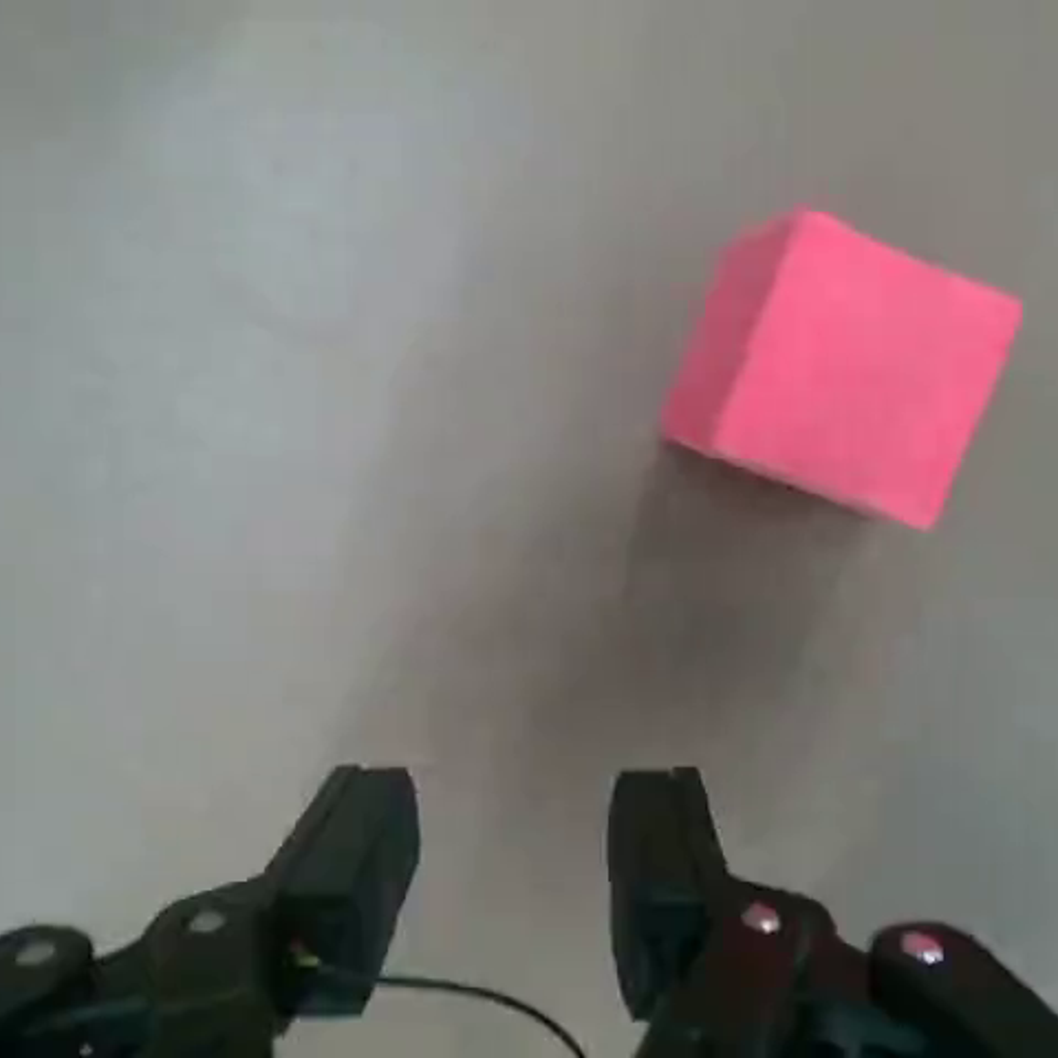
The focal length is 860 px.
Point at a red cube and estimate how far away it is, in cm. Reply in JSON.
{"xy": [845, 364], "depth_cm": 20.1}
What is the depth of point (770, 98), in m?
0.244
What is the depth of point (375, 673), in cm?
25.5
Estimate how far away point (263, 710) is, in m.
0.252
